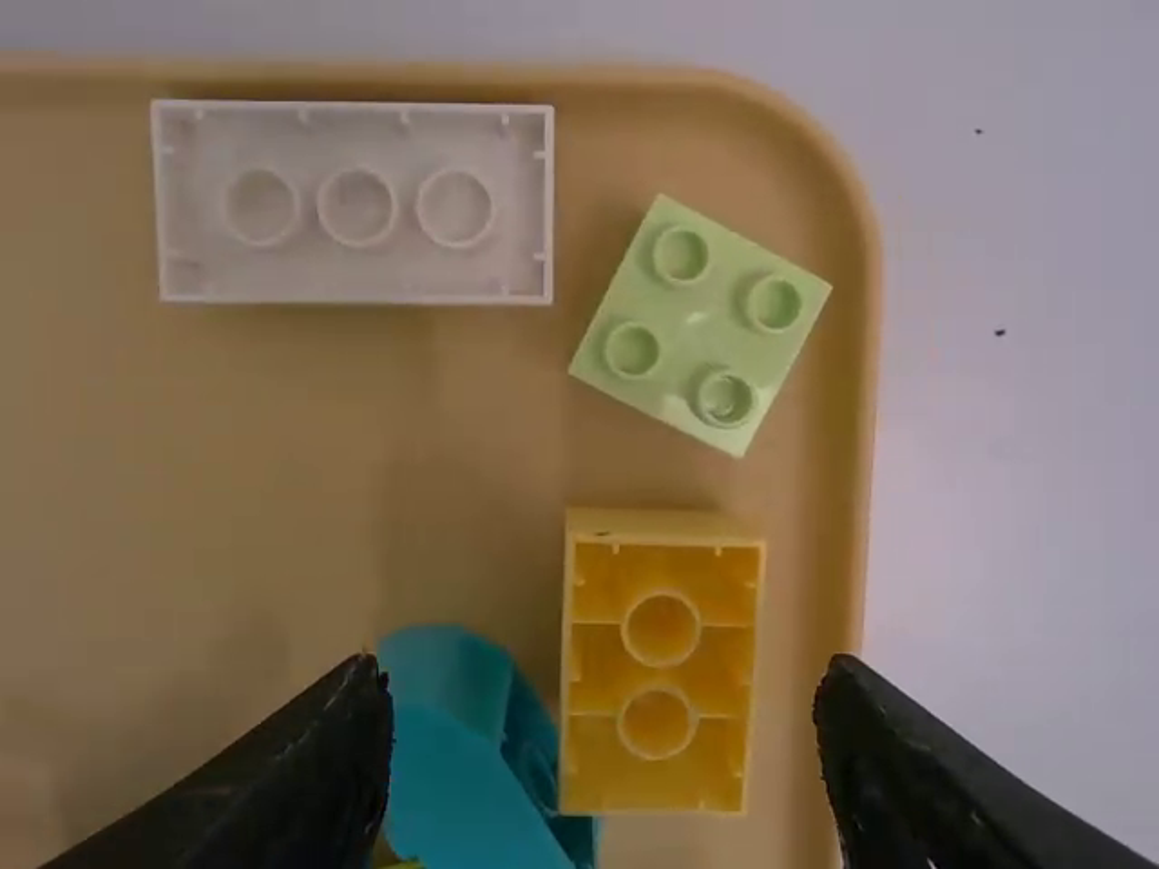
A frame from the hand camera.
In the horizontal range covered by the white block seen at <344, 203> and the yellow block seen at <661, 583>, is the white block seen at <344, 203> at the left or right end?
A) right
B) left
B)
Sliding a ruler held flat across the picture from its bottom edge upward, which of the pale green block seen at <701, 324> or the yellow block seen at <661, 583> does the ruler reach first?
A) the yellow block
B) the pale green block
A)
